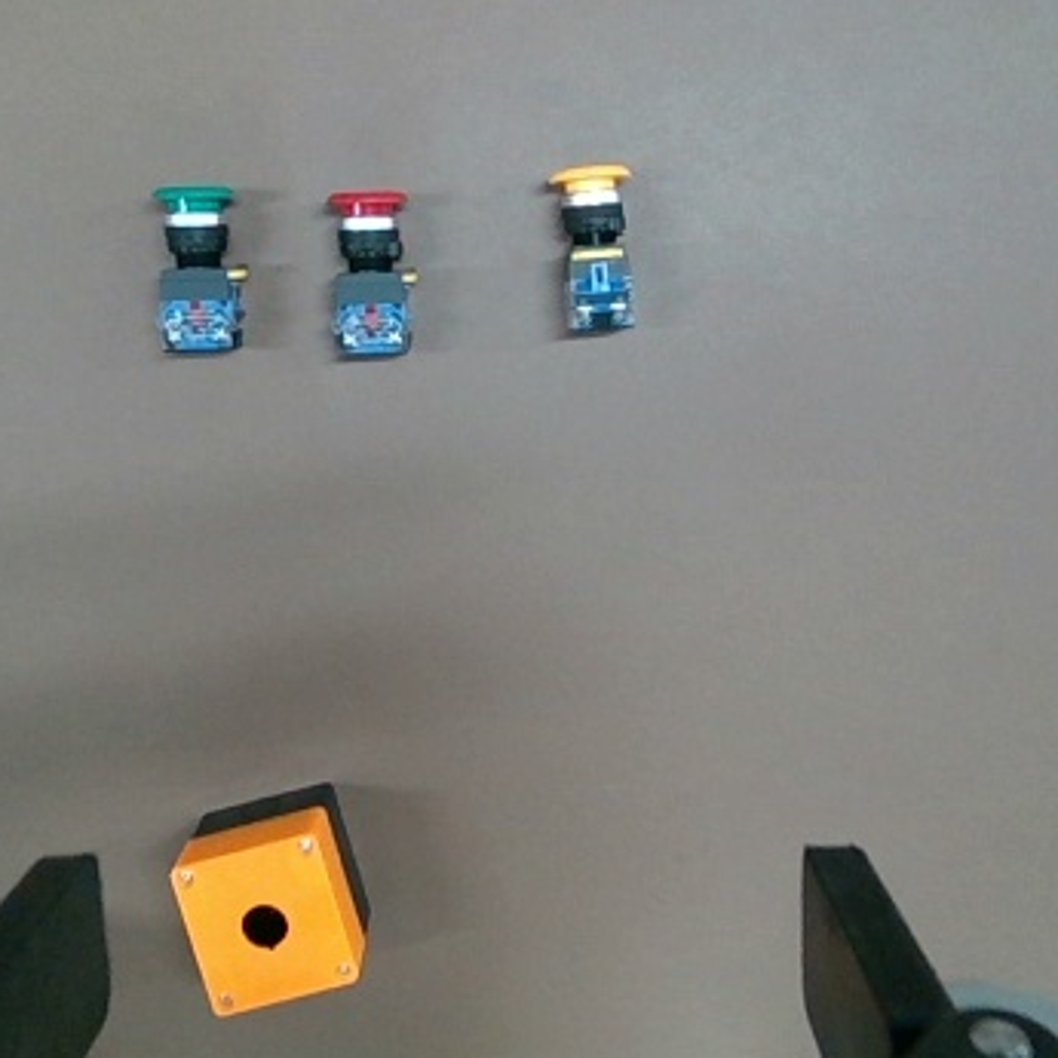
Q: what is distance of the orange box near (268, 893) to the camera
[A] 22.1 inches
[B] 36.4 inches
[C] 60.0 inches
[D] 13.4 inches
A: A
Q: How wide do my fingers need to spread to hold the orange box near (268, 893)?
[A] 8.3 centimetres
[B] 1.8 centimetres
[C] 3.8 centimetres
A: A
